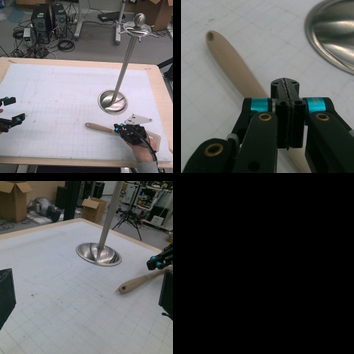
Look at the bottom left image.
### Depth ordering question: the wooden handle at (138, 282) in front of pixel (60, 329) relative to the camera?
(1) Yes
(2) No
(2)

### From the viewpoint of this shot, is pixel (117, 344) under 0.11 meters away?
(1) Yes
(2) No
(2)

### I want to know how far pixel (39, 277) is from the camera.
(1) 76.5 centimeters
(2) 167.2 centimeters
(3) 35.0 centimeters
(3)

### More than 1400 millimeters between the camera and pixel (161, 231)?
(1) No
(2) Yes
(2)

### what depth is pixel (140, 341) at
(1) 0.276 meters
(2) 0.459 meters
(1)

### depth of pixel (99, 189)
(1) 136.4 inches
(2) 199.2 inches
(1)

